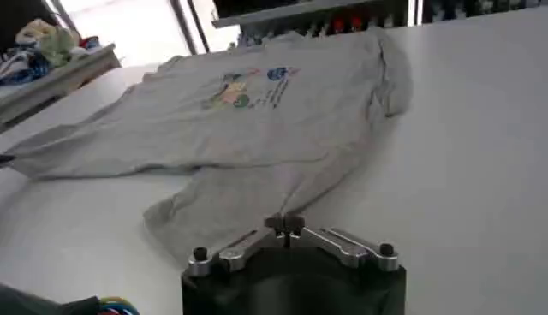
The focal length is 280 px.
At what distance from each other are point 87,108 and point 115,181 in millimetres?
376

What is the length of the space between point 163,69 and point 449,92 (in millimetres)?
638

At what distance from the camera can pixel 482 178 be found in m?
0.232

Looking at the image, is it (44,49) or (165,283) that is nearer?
(165,283)

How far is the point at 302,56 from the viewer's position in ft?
1.777

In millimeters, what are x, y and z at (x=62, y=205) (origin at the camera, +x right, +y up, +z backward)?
(-273, -54, -356)

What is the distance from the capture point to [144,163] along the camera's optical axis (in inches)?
14.72

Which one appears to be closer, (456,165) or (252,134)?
(456,165)

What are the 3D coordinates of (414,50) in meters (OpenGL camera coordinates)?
(0.220, 0.181, -0.451)

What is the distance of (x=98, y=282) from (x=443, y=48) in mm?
532

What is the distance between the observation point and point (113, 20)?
2403mm

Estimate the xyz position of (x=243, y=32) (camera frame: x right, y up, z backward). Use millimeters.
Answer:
(-204, 783, -1704)

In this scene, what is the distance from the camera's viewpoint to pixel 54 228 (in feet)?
1.068

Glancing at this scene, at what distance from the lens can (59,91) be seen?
3.648 ft

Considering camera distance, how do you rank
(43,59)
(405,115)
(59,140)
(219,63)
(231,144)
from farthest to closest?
(43,59), (219,63), (59,140), (231,144), (405,115)

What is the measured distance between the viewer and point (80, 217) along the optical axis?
327 millimetres

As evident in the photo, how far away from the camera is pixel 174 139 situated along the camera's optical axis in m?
0.414

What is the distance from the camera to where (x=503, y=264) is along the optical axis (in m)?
0.179

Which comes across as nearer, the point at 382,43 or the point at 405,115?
the point at 405,115

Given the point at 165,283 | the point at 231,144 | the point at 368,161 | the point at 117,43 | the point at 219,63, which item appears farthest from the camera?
the point at 117,43

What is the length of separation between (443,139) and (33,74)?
1370mm

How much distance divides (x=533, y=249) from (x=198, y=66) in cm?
65.5

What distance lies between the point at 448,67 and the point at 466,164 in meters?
0.202
